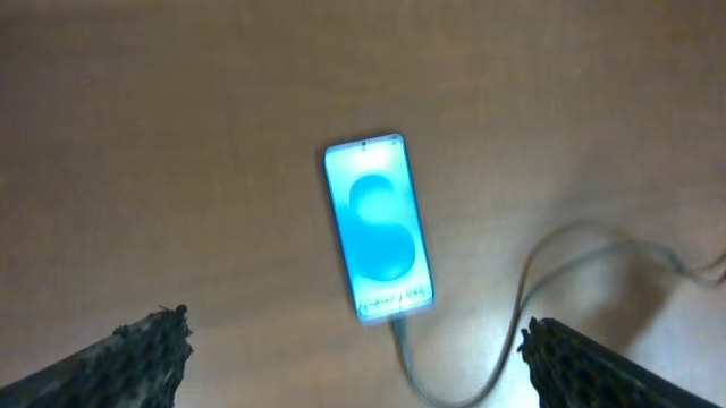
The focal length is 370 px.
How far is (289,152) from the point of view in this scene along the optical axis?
0.32 m

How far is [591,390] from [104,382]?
0.09 m

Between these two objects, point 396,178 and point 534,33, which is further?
point 534,33

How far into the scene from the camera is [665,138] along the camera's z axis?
38.3 cm

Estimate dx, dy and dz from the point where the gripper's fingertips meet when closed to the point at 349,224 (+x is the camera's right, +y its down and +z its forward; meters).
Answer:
(-0.011, -0.016, 0.226)

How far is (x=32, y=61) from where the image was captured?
280 millimetres

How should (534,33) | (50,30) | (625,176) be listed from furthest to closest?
1. (625,176)
2. (534,33)
3. (50,30)

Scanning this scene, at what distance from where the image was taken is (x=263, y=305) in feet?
1.05

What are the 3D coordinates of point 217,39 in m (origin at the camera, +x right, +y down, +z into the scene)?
(-0.121, -0.137, 0.302)

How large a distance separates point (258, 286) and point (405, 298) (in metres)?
0.13

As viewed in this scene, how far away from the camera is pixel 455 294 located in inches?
13.83

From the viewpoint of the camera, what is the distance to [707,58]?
38.7 cm

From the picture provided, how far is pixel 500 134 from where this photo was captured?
0.35 meters

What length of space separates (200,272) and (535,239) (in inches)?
12.34

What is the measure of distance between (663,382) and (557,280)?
1.126 feet

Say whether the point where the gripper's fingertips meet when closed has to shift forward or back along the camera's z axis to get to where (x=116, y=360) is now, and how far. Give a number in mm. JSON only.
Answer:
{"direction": "back", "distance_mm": 25}

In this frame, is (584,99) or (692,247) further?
(692,247)

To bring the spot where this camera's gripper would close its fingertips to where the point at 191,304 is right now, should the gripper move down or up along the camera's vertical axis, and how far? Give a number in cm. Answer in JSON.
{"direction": "down", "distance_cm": 5.0}

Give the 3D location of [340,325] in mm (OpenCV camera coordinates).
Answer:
(-21, 110, 333)

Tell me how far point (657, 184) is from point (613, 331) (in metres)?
0.16

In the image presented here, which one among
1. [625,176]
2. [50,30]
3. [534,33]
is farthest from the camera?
[625,176]

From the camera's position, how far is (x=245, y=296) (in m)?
0.32

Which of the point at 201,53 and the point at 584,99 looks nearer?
the point at 201,53

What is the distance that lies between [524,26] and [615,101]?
12.3 cm

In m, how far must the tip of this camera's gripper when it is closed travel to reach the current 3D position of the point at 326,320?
0.25

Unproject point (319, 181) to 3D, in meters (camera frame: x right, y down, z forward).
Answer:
(-0.039, -0.020, 0.323)

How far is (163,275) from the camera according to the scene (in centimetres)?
30.5
